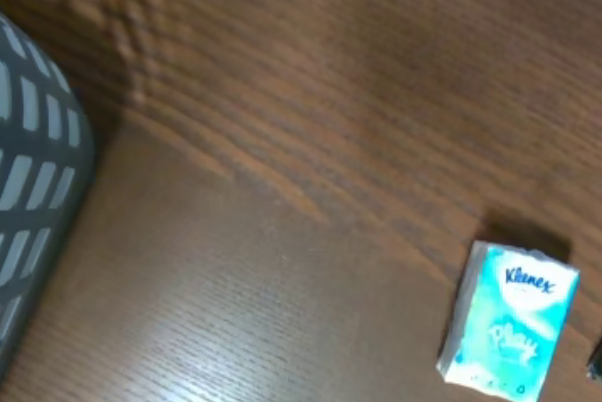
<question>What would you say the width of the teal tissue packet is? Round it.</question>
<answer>About 0.05 metres</answer>
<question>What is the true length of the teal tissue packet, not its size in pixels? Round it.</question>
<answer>About 0.07 metres</answer>
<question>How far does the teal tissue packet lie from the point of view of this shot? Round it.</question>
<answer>About 0.27 metres</answer>
